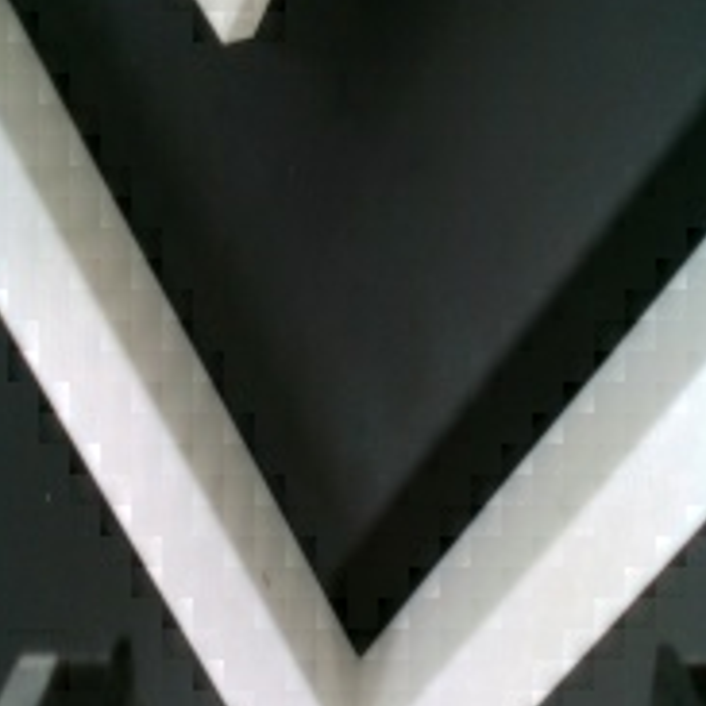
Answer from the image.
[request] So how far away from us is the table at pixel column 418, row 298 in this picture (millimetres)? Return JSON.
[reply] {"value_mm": 173}
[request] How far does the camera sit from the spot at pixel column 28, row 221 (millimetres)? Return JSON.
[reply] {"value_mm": 142}
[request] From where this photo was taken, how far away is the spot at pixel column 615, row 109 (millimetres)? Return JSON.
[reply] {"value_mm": 162}
